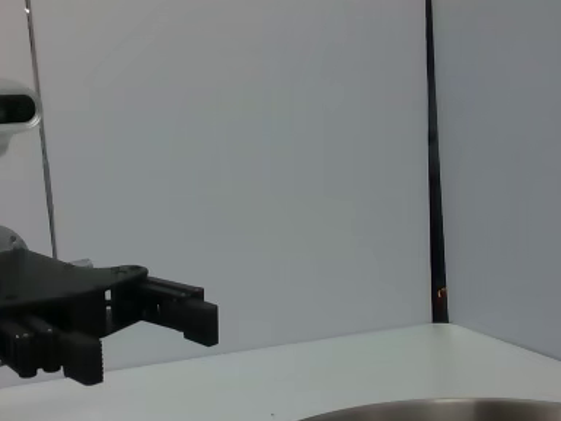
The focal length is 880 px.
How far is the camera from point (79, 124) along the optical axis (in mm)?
838

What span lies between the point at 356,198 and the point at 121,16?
30.5 centimetres

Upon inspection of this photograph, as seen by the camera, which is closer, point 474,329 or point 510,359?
point 510,359

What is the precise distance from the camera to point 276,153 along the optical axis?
90.9 cm

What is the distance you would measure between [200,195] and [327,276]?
6.54 inches

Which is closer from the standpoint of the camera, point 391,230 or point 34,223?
point 34,223

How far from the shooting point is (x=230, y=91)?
885 millimetres

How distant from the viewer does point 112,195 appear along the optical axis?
85.6 cm

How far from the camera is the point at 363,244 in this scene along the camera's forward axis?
954mm

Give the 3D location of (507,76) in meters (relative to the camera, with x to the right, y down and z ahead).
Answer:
(0.214, -0.126, 0.843)

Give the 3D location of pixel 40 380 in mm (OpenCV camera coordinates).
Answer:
(-233, 166, 851)

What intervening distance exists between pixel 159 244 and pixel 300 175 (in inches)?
6.46

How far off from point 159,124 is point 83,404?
0.28 metres

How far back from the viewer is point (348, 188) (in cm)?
94.1

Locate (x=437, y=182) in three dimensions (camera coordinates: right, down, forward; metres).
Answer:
(0.174, -0.030, 0.978)

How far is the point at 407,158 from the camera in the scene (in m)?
0.96

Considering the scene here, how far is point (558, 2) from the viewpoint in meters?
0.77

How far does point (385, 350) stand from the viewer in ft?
2.95

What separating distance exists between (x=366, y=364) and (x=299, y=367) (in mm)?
65

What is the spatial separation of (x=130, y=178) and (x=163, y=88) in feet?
0.31
